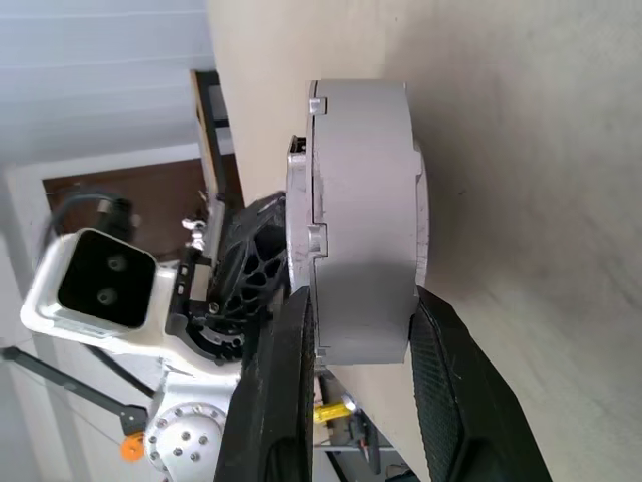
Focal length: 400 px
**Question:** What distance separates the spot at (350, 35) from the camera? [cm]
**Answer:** Somewhere near 16.7cm.

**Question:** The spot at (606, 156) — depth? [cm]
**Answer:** Estimated at 7.8cm.

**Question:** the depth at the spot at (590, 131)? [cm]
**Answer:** About 7.9cm.

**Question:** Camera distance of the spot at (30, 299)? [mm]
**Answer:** Depth: 158mm.

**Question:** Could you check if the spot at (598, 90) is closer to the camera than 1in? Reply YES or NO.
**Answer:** NO

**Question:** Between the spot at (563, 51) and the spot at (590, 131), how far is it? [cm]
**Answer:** roughly 1.7cm

